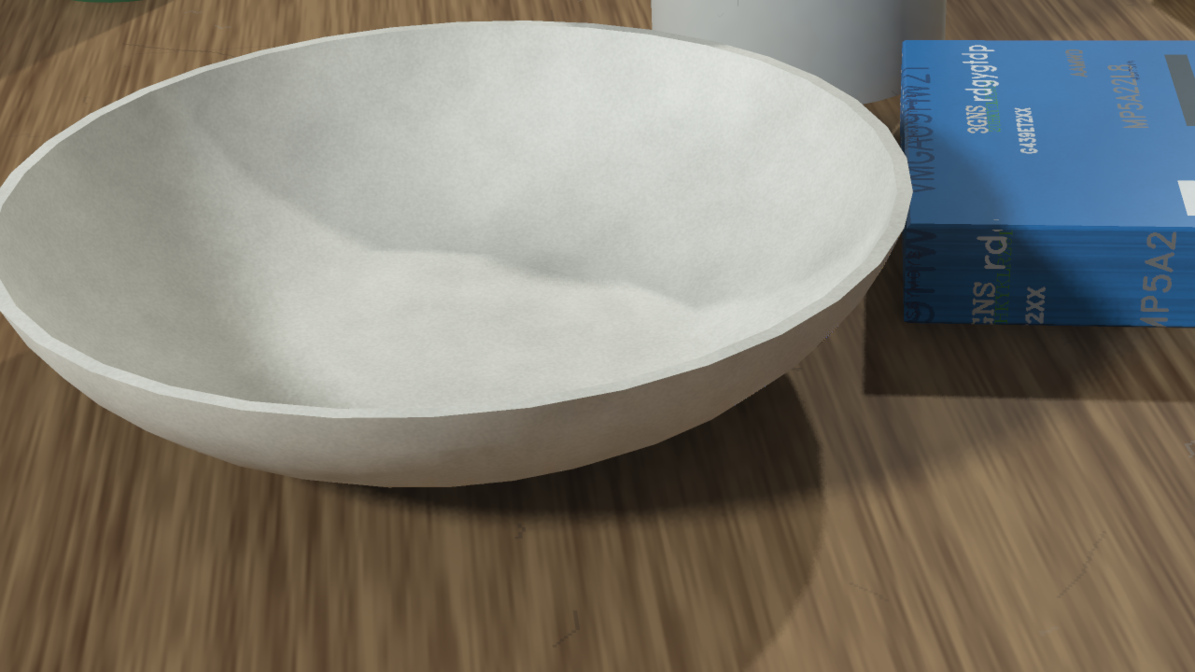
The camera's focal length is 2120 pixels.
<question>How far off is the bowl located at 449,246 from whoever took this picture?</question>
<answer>19.0 inches</answer>
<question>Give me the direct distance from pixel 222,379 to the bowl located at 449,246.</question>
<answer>2.8 inches</answer>
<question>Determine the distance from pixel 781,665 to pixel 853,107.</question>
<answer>5.7 inches</answer>
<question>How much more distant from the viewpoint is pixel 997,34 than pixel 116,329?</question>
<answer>6.6 inches</answer>
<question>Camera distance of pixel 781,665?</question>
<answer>13.8 inches</answer>
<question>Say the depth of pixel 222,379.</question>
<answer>17.0 inches</answer>
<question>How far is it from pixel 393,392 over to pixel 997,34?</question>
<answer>9.8 inches</answer>
